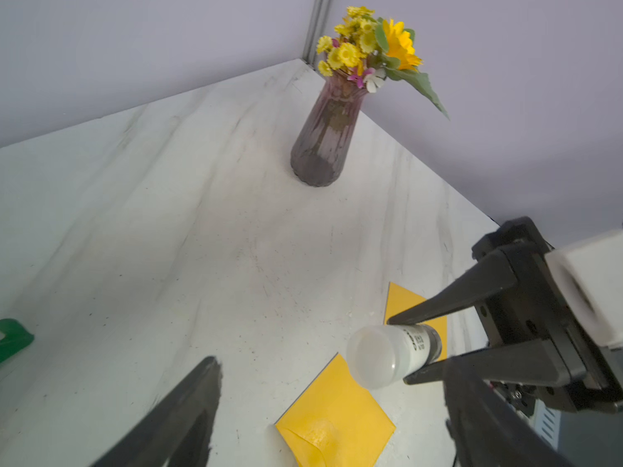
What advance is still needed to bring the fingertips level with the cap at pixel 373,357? I'd say 2.7 centimetres.
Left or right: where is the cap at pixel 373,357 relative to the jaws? Right, I think.
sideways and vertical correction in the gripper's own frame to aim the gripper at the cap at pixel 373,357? Move 1.8 centimetres to the right and 2.8 centimetres down.
